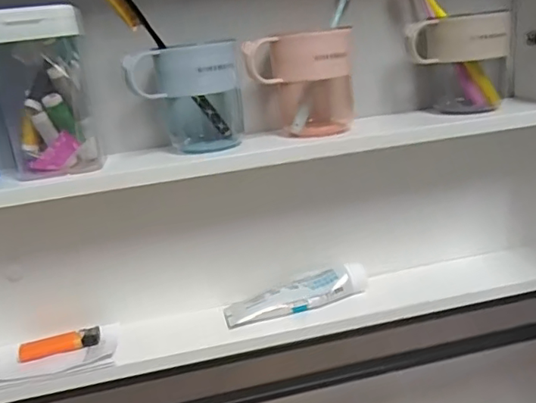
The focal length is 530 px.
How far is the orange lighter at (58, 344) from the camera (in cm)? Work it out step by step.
Edges: (17, 354), (100, 334)
Actual size: about 9.1 cm
Size in pixels = sqrt((100 - 17)^2 + (354 - 334)^2) = 85 px
Distance = focal length * actual size / size in pixels = 530 * 9.1 / 85 = 56.7 cm
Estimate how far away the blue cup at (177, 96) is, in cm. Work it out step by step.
Edges: (125, 83), (239, 83)
Actual size: about 11.2 cm
Size in pixels = 239 - 125 = 114 px
Distance = focal length * actual size / size in pixels = 530 * 11.2 / 114 = 52.1 cm
